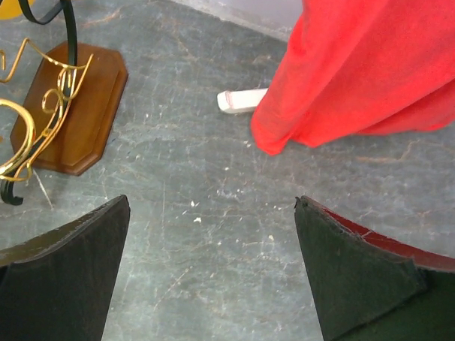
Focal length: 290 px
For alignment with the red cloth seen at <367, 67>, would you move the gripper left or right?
Right.

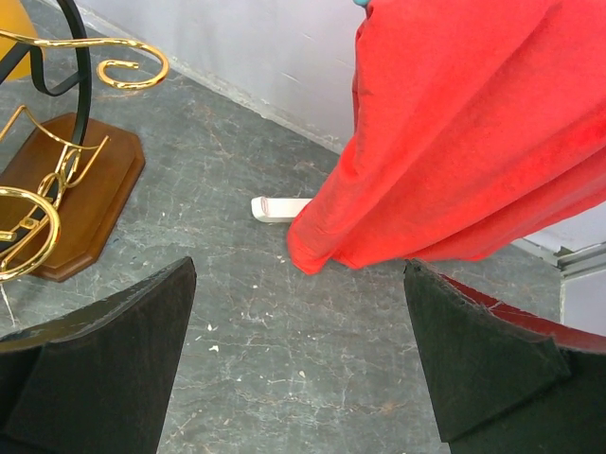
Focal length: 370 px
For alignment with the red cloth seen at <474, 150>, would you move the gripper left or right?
Right.

